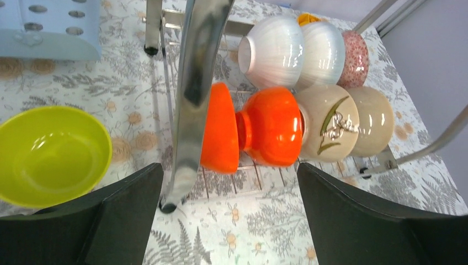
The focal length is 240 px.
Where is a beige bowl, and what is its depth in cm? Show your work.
Location: (374, 107)
Edges: (369, 87), (373, 154)
Apparent size = sqrt((373 - 369)^2 + (154 - 87)^2) = 67 px
Real size ≈ 9.9 cm
Distance = focal length * real size / apparent size = 240 * 9.9 / 67 = 35.5 cm
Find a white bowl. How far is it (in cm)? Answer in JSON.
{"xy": [272, 44], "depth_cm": 32.3}
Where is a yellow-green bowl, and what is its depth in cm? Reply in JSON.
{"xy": [56, 143], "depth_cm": 28.7}
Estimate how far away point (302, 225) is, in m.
0.38
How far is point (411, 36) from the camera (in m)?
0.69
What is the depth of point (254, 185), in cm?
37.4
